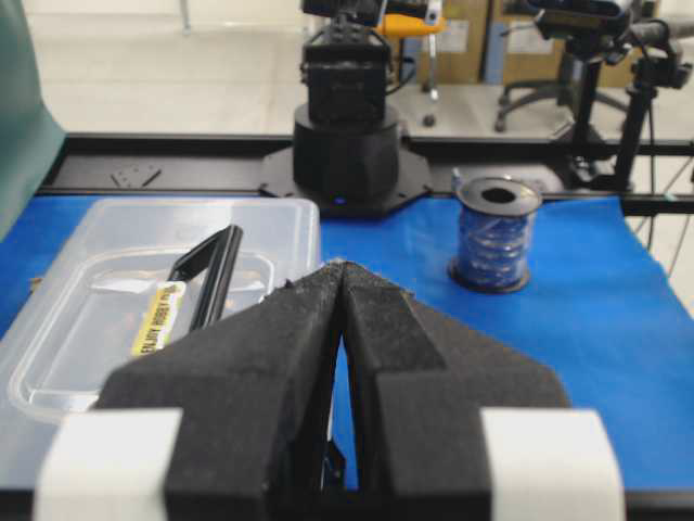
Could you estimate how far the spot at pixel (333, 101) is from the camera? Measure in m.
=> 0.698 meters
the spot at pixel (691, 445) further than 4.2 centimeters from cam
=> yes
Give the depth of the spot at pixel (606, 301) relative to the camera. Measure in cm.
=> 60.4 centimeters
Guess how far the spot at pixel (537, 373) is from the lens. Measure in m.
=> 0.064 meters
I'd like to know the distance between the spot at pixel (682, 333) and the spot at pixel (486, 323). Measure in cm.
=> 15.8 centimeters
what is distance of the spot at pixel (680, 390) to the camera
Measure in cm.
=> 9.0 centimeters
